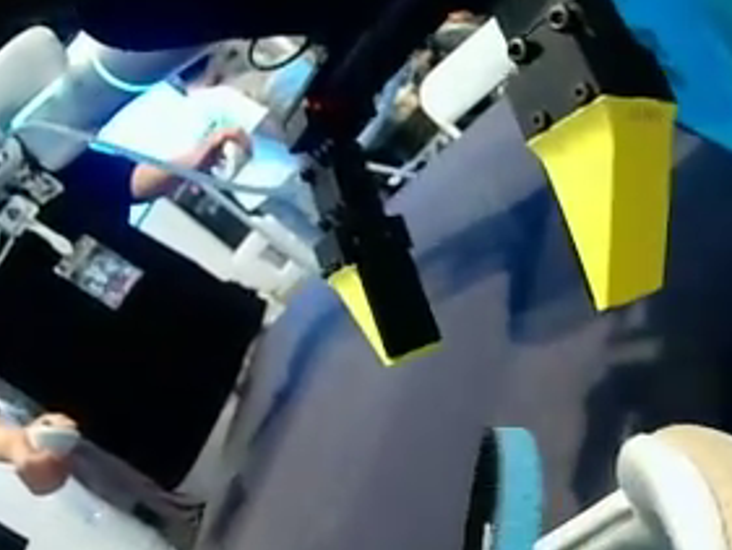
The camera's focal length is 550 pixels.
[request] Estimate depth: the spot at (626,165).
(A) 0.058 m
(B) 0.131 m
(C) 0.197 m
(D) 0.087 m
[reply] (D)
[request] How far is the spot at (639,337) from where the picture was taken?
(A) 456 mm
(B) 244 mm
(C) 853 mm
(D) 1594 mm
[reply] (B)
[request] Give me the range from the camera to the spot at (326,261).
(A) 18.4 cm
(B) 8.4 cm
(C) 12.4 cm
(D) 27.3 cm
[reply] (A)
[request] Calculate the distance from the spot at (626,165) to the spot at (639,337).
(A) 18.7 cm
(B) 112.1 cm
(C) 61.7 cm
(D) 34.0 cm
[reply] (A)
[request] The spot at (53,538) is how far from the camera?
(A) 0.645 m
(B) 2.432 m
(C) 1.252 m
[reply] (B)
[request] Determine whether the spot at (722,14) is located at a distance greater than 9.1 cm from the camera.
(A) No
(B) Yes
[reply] (B)
